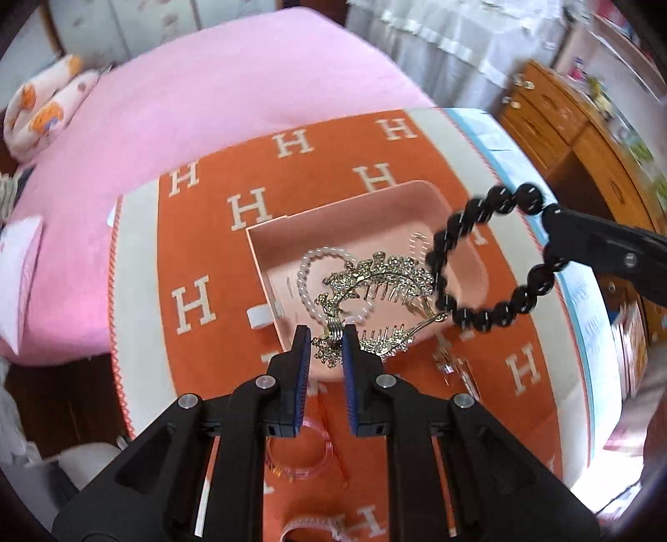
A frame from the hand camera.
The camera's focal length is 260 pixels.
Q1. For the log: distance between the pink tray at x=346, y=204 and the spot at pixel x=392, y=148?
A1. 14.8 cm

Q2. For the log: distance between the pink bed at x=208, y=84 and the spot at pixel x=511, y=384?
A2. 97.9 cm

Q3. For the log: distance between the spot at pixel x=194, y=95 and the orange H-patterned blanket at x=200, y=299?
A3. 70.4 cm

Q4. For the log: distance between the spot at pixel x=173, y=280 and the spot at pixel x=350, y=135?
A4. 27.8 cm

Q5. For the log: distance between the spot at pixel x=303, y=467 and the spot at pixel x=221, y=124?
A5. 64.5 cm

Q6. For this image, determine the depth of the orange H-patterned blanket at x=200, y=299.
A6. 22.4 cm

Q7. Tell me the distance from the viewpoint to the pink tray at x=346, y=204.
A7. 21.6 cm

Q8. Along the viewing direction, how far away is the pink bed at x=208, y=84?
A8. 60.1 cm

